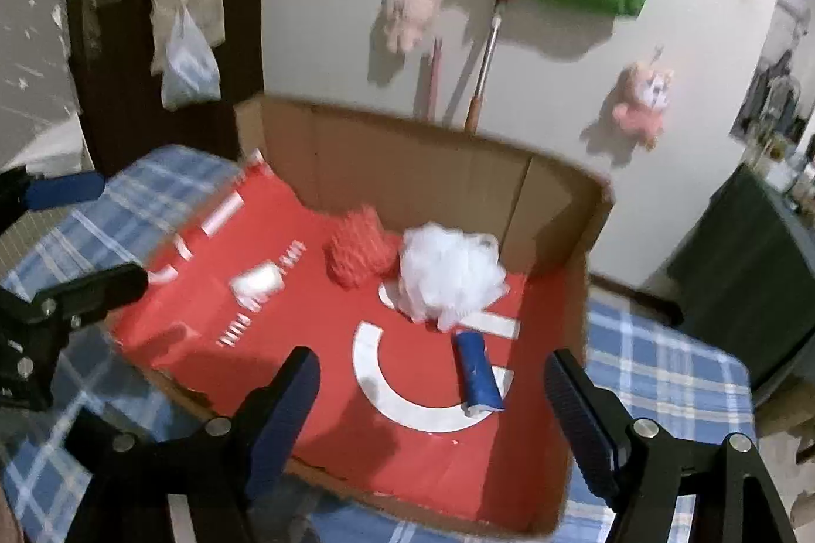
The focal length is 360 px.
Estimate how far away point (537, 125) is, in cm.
109.5
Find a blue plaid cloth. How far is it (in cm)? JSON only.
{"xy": [655, 354], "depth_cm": 32.6}
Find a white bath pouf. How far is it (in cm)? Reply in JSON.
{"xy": [450, 279], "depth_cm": 29.3}
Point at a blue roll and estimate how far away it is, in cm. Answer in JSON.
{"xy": [480, 374], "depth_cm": 27.6}
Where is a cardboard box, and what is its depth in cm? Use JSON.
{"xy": [427, 160], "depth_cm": 32.9}
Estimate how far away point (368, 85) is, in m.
1.211
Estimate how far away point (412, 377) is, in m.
0.285
